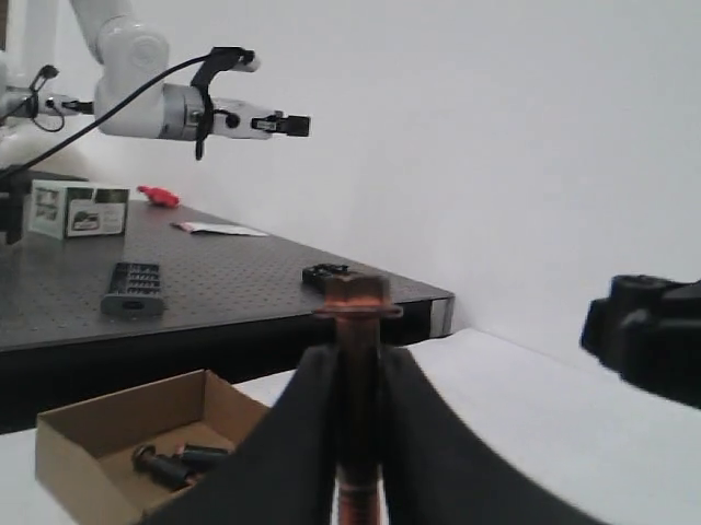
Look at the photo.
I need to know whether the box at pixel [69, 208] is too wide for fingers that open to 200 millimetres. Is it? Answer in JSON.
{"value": false}
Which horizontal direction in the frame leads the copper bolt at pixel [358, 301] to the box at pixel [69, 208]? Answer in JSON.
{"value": "left"}
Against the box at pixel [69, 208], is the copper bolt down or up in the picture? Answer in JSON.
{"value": "down"}
